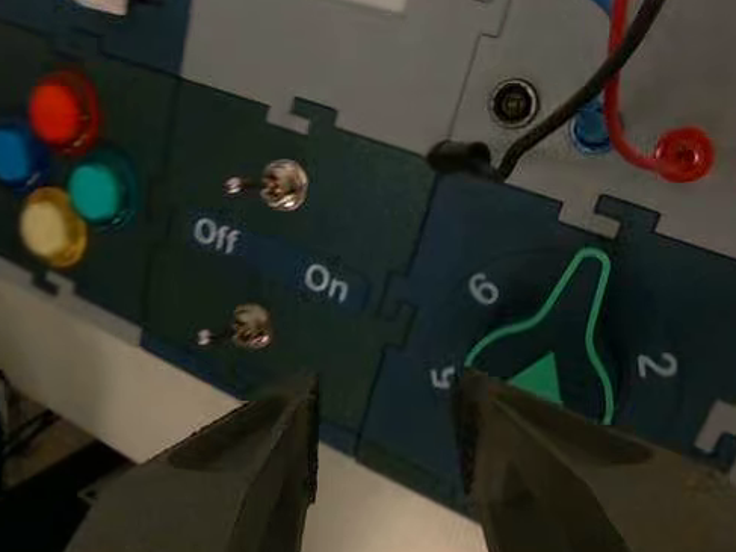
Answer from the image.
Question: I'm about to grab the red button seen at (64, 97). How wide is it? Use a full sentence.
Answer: The true width of the red button seen at (64, 97) is 2.7 cm.

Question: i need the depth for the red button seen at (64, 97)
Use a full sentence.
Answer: The z-distance from the camera to the red button seen at (64, 97) is 23.8 cm.

